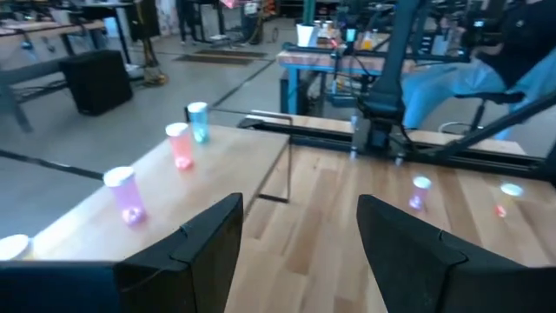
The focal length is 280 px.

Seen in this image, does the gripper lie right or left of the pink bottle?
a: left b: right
b
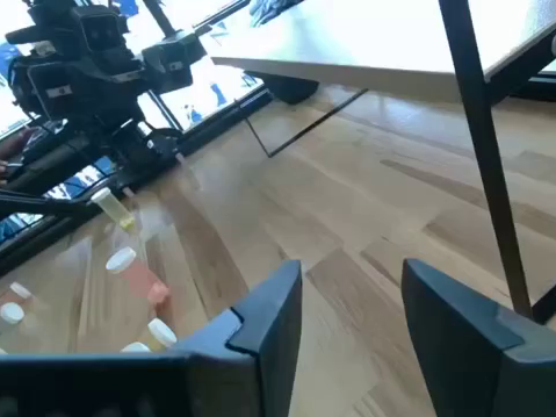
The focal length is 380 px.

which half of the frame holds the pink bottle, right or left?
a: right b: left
b
